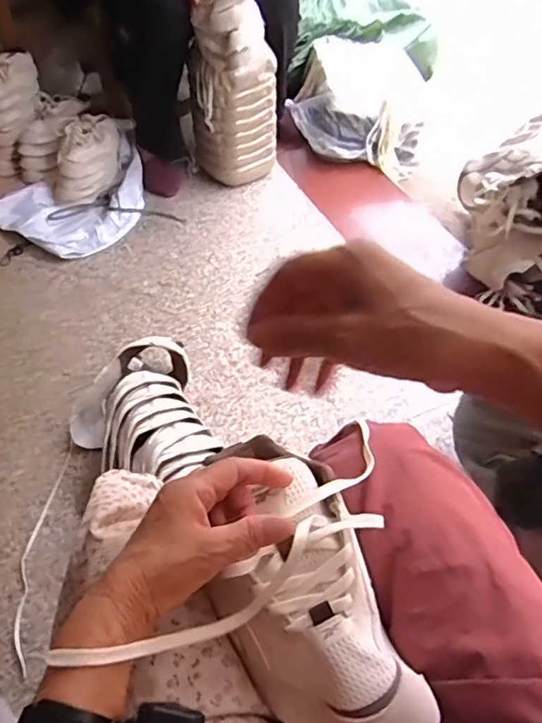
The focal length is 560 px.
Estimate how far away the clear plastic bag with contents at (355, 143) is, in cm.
144.0
